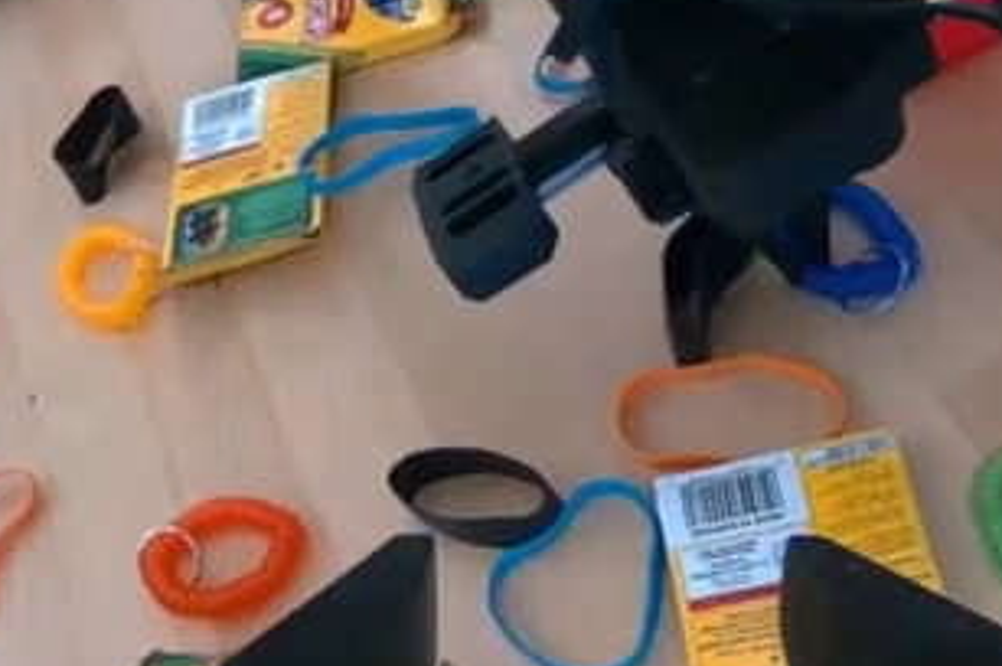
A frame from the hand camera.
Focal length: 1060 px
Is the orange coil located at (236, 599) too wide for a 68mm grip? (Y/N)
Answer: N
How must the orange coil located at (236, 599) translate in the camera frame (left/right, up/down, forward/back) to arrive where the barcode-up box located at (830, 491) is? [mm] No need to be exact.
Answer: right 181; up 39; back 44
